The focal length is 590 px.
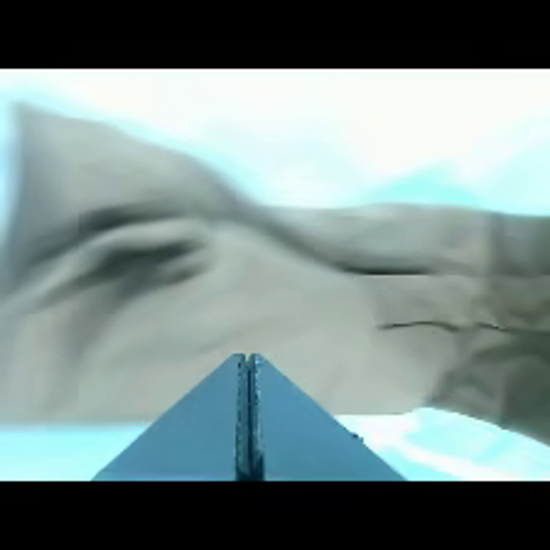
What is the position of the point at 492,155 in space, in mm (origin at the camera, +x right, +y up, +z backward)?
(176, 96, -441)

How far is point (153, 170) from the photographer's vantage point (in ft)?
1.10

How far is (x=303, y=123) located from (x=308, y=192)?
4.3 centimetres

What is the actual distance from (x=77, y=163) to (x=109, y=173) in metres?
0.02

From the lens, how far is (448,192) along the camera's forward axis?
43.1cm

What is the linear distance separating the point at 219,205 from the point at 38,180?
104 mm

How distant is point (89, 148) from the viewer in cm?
31.7

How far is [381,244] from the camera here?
41.6cm

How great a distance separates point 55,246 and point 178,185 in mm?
77

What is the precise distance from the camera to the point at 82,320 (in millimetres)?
338

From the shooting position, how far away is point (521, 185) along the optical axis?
18.10 inches

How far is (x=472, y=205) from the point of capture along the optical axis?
1.452 feet

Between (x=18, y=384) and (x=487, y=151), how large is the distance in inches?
14.13

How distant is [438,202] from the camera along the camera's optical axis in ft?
1.41

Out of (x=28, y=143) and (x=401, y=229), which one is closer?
(x=28, y=143)

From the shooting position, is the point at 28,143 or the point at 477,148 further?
the point at 477,148

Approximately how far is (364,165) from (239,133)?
9.5 centimetres

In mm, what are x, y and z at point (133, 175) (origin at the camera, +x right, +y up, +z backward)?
(-69, 61, -330)

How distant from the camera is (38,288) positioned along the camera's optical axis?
0.32 meters

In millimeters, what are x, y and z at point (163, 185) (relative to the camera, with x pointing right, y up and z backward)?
(-53, 57, -338)
